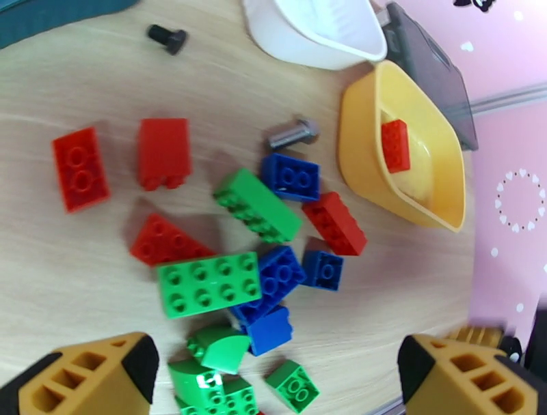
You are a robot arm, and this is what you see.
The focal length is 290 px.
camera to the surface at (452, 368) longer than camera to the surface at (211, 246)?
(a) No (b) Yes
a
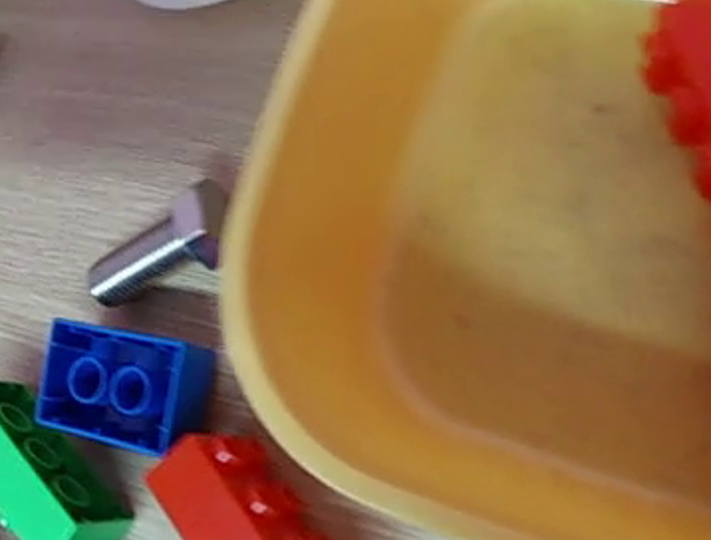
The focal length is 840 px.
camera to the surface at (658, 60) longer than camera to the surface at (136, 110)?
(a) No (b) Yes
a
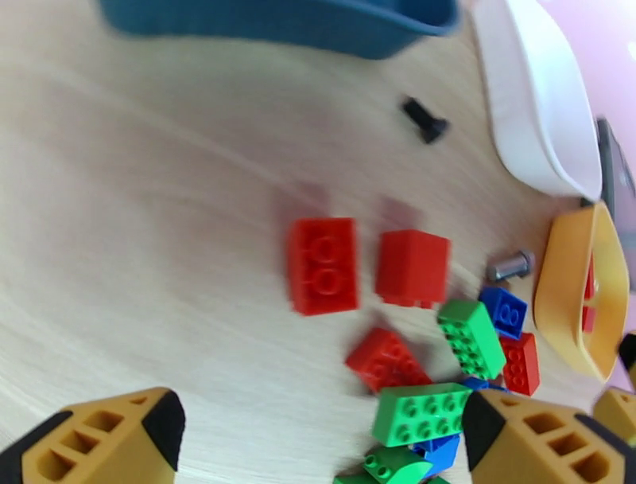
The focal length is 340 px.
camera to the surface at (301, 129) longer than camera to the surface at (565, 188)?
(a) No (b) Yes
a
